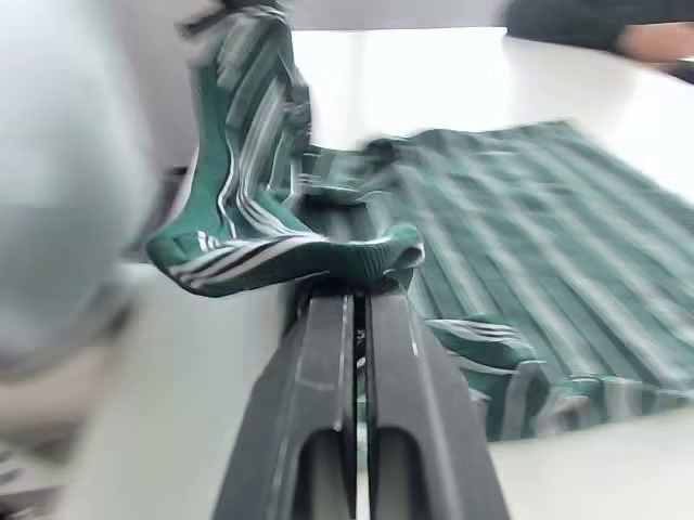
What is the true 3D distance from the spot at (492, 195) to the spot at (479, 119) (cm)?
17.8 centimeters
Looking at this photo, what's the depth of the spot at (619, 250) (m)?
0.247 meters
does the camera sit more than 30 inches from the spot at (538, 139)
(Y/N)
N
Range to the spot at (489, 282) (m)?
0.227 meters
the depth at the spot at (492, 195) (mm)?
303 millimeters
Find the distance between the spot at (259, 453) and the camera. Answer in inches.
2.1 inches
